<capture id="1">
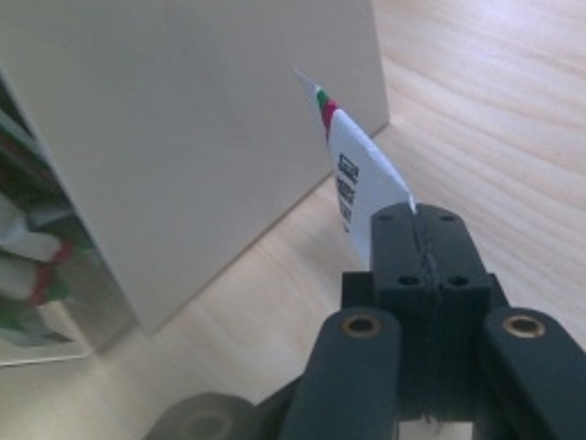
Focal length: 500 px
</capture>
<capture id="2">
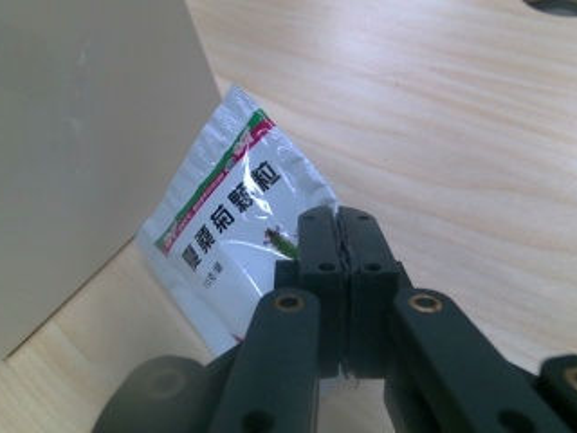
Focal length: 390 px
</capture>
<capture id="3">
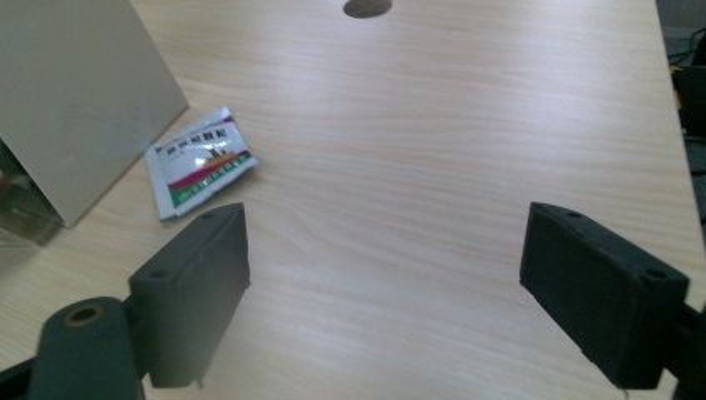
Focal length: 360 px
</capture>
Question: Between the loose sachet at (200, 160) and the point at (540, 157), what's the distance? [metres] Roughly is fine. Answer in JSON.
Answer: {"value_m": 0.22}

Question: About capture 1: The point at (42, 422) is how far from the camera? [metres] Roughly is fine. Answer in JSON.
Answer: {"value_m": 0.18}

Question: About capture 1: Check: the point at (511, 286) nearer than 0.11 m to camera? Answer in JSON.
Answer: {"value": false}

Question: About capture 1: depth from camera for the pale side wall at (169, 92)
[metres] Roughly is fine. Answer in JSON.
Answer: {"value_m": 0.14}

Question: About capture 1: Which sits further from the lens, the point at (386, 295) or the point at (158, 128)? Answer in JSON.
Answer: {"value": "point at (158, 128)"}

